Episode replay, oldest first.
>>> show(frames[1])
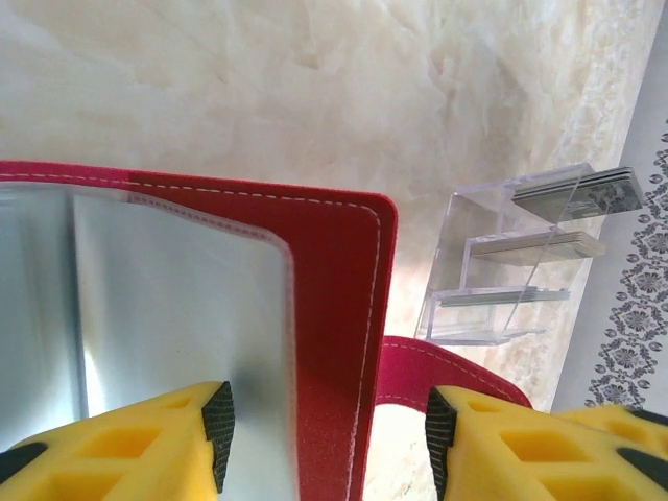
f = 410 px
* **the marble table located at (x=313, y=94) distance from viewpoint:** 15 cm
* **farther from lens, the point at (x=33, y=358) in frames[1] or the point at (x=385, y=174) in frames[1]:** The point at (x=385, y=174) in frames[1]
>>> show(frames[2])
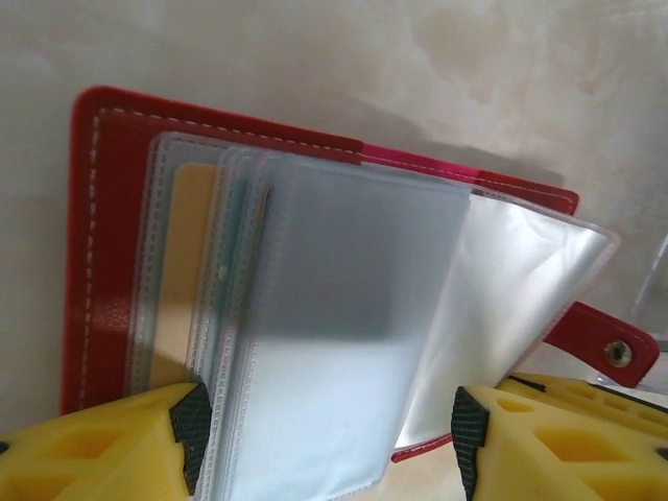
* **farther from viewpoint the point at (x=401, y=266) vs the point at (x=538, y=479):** The point at (x=401, y=266)
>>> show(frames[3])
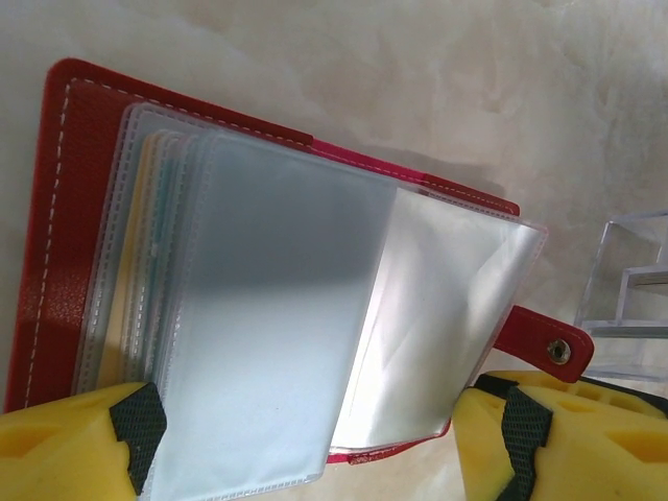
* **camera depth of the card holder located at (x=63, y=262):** 8 cm
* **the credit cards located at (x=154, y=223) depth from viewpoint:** 9 cm
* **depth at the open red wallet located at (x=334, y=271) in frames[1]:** 9 cm
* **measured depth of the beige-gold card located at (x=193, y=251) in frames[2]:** 8 cm
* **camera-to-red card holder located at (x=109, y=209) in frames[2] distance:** 7 cm
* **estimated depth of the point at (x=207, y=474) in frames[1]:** 8 cm
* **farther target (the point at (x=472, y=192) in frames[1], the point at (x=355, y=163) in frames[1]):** The point at (x=472, y=192) in frames[1]
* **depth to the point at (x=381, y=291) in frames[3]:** 12 cm
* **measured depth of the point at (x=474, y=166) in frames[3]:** 16 cm
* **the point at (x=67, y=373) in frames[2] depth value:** 8 cm
